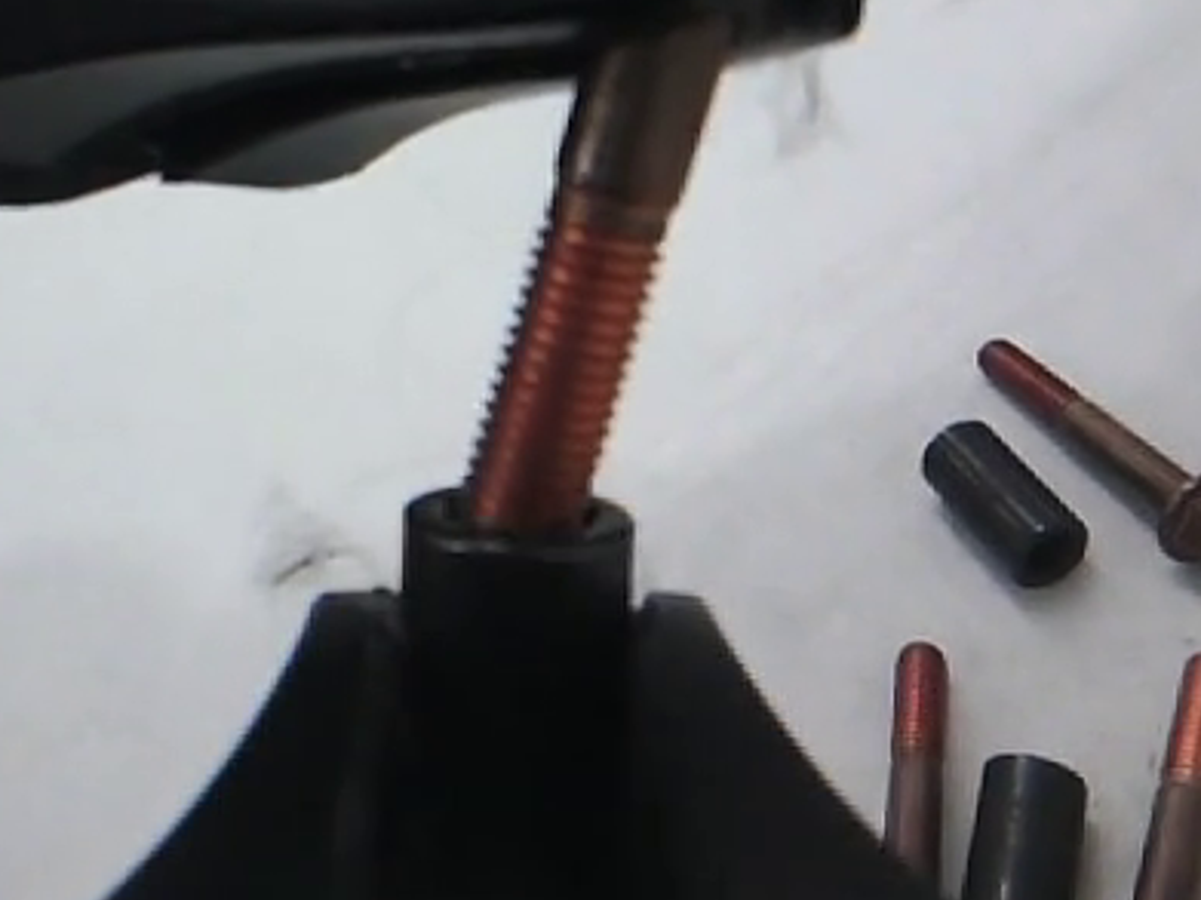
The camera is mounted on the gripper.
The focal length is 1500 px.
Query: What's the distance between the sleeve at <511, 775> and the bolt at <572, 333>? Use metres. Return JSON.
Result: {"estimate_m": 0.031}
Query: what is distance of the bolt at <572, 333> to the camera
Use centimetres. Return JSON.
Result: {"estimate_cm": 10.5}
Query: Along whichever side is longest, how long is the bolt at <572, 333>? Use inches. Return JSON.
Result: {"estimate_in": 1.4}
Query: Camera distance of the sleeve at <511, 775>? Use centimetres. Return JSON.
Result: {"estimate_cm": 10.4}
